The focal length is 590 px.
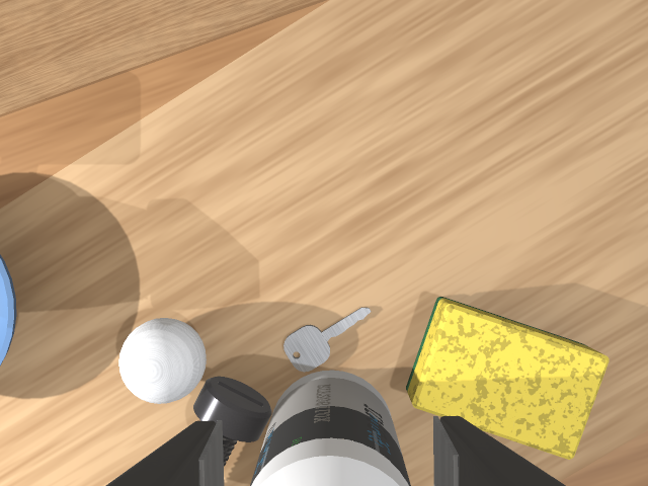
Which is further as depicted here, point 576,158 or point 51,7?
point 51,7

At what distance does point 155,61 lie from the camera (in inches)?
12.33

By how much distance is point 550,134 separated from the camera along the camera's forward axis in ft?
1.019

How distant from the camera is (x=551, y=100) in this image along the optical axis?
0.310 metres

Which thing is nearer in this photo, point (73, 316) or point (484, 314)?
point (484, 314)

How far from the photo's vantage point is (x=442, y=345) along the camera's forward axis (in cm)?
28.8

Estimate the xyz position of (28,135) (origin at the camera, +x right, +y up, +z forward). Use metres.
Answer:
(-0.159, 0.058, 0.316)

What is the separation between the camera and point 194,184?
0.315 metres

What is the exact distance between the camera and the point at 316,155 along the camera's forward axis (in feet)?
1.028

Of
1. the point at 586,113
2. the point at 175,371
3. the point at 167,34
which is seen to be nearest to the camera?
the point at 175,371

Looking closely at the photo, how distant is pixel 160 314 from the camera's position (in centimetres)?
31.9

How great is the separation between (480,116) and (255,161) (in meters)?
0.122

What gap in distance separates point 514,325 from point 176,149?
197 mm

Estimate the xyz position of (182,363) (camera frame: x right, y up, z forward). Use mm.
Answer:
(-68, -58, 282)

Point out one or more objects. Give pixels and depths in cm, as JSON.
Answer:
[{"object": "sponge", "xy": [506, 378], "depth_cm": 28.8}, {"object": "ball", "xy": [162, 360], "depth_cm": 27.8}, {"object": "bolt", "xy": [234, 410], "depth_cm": 28.2}, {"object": "key", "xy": [317, 341], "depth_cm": 31.5}]

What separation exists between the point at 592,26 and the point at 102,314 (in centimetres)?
30.3

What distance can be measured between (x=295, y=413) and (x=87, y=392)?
13.2 centimetres

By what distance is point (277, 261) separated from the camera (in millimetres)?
316
